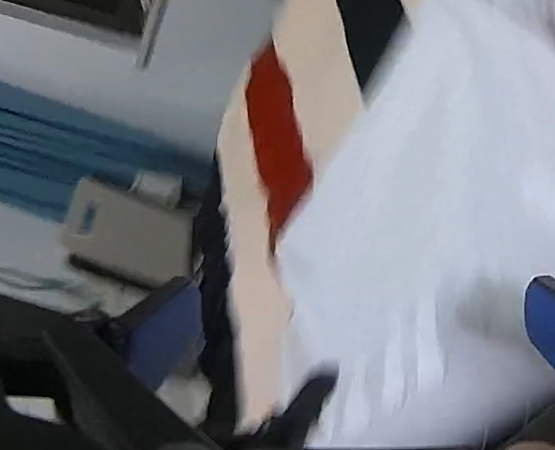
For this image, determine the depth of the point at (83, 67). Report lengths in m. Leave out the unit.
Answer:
1.95
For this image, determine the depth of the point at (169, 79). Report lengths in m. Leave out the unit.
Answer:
1.99
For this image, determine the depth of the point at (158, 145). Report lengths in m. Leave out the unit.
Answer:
2.09
